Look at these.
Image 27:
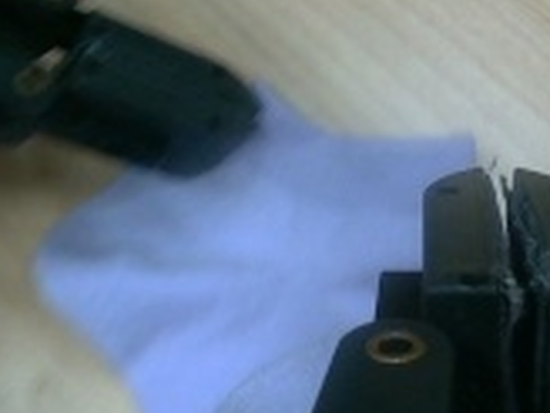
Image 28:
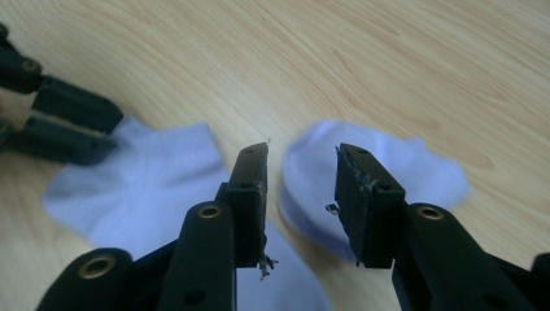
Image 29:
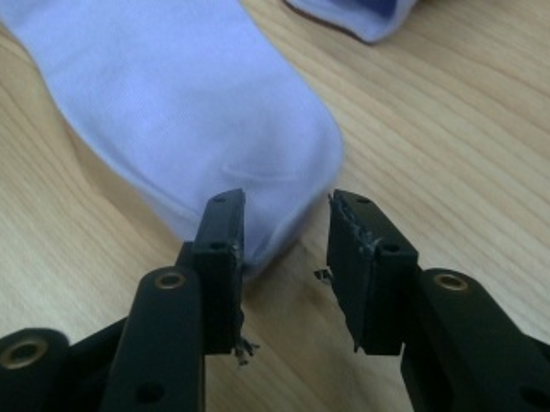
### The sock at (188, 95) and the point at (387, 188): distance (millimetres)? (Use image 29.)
78

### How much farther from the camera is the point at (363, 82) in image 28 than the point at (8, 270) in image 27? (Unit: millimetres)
29

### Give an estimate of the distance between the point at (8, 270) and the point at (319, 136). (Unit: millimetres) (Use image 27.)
79

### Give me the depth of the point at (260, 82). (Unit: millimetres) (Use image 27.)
195

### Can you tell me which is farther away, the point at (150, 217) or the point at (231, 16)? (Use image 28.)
point at (231, 16)

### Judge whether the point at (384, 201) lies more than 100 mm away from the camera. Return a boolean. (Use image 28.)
false

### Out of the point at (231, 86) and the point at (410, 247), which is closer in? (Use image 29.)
point at (410, 247)

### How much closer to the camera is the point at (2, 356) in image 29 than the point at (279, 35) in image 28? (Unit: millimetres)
180

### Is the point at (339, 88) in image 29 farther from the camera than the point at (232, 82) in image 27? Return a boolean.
false

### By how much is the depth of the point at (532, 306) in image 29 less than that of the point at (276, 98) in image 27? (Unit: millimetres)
74

